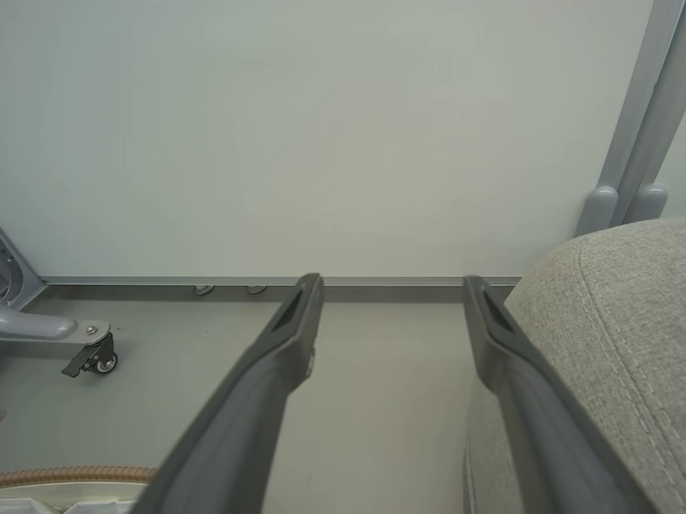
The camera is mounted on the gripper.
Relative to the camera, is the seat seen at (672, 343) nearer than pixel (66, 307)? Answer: Yep
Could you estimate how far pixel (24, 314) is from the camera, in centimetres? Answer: It's 57.9 cm away.
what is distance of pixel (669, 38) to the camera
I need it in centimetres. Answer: 31.8 cm from the camera.
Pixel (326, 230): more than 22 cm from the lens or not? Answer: Yep
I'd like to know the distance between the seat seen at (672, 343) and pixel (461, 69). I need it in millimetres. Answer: About 343 mm, straight-line.
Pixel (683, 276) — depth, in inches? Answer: I'd say 5.8 in.
